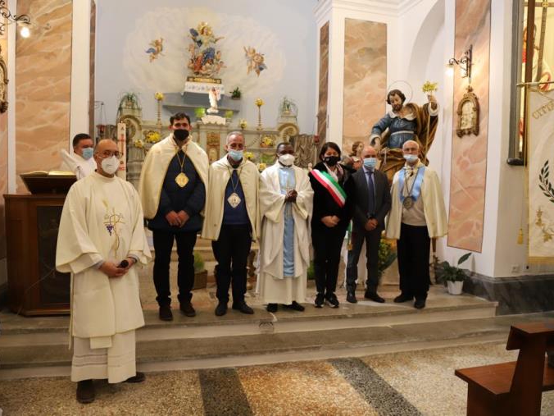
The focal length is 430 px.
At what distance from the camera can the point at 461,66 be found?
18.7 ft

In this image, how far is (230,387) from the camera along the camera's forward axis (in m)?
3.28

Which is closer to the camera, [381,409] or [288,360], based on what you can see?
[381,409]

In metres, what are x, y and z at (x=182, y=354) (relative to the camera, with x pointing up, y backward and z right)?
(-1.21, -3.55, -0.78)

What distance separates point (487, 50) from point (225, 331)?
14.9 feet

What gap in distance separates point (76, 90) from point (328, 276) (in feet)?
12.5

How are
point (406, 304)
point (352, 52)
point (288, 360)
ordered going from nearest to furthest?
point (288, 360) < point (406, 304) < point (352, 52)

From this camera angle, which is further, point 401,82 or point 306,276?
point 401,82

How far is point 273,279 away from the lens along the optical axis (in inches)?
171

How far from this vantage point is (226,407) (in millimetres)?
2977

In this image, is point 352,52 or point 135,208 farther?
point 352,52

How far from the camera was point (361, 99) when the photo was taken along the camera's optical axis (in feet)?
28.7

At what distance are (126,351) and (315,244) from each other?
7.12 ft

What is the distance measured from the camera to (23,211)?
398 cm

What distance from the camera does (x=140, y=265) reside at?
3194 mm

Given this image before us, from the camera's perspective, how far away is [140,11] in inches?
414

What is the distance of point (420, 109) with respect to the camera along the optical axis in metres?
5.94

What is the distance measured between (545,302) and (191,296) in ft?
14.1

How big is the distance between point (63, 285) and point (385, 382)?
304cm

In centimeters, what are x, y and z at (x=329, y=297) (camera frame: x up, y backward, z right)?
(-95, -462, 56)

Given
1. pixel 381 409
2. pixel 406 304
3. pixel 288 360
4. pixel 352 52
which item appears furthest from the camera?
pixel 352 52

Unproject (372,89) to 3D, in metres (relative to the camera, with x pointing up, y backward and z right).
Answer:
(2.39, -8.78, 1.93)

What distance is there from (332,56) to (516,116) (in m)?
4.36
